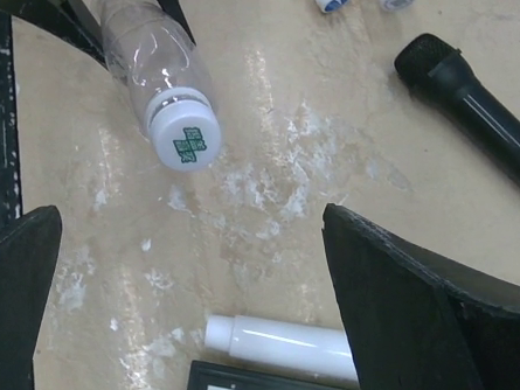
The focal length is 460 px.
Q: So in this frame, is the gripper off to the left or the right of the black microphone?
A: left
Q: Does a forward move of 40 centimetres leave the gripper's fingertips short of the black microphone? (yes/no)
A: no
